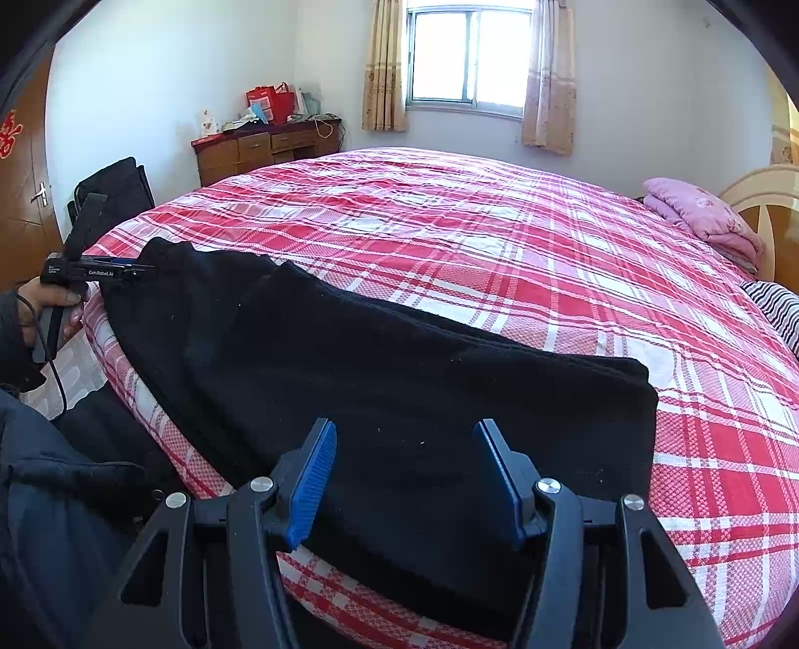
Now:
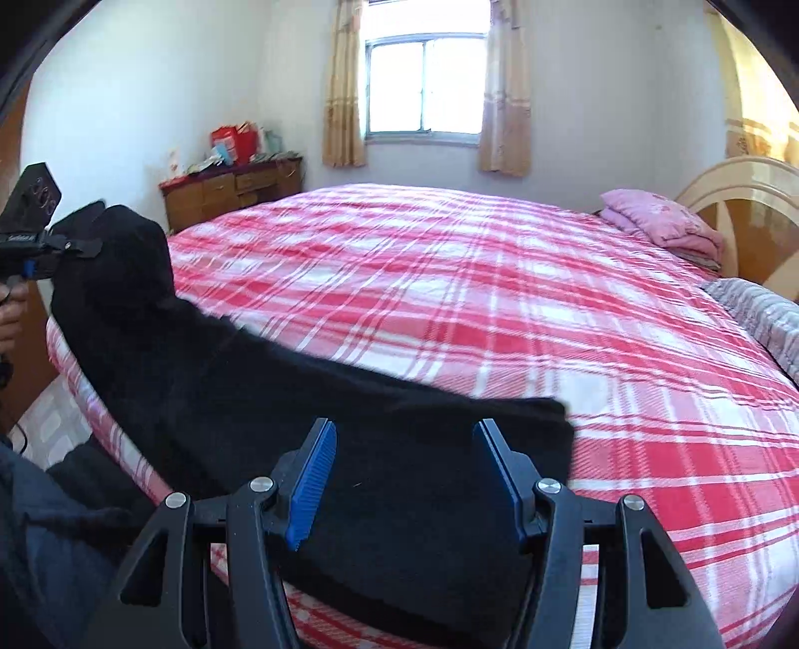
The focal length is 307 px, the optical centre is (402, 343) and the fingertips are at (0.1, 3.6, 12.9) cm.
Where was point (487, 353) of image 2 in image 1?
[552, 313]
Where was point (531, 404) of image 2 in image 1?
[615, 364]
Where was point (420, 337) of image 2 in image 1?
[481, 289]
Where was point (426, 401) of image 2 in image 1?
[497, 350]
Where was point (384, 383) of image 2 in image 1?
[448, 329]
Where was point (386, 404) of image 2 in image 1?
[451, 351]
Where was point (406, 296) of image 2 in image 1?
[461, 250]
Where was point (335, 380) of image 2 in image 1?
[392, 323]
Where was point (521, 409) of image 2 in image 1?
[604, 369]
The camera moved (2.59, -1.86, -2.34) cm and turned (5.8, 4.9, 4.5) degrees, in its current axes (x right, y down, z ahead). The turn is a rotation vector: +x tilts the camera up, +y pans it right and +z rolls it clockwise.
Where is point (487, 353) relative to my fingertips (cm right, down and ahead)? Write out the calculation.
In image 1: (552, 313)
Lens distortion: too large to triangulate
Estimated depth ~ 25.5 cm
Right of the camera ~ 7.3 cm
Down from the camera ~ 0.9 cm
Offset = (right, down, depth) - fingertips = (7.3, 0.9, 25.5) - (0.1, 3.6, 12.9) = (7.2, -2.7, 12.6) cm
Between the fingers? no
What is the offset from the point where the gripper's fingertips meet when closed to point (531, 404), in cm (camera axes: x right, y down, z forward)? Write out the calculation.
In image 1: (615, 364)
Lens distortion: too large to triangulate
Estimated depth ~ 17.5 cm
Right of the camera ~ 8.0 cm
Down from the camera ~ 3.8 cm
Offset = (right, down, depth) - fingertips = (8.0, 3.8, 17.5) - (0.1, 3.6, 12.9) = (7.9, 0.2, 4.6) cm
Between the fingers? no
